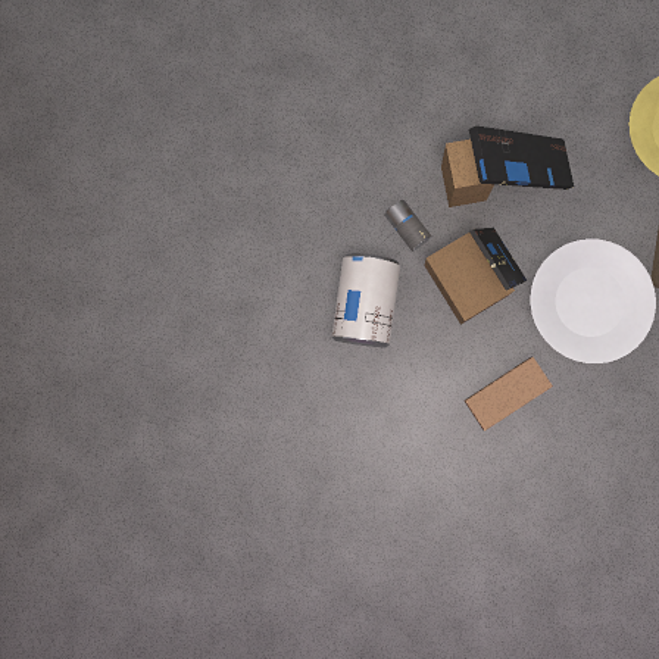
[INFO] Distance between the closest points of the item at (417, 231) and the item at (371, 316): 28 mm
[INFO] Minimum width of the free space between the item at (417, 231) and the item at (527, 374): 200 mm
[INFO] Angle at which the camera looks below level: 83°
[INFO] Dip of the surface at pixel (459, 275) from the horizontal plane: 0°
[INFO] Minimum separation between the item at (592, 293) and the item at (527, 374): 26 mm
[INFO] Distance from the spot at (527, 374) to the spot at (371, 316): 215 mm
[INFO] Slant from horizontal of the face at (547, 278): 24°
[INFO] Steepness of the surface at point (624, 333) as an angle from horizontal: 25°
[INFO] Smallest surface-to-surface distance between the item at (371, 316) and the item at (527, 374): 120 mm
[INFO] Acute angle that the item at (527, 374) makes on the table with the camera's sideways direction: 32°
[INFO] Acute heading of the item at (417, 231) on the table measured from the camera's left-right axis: 54°
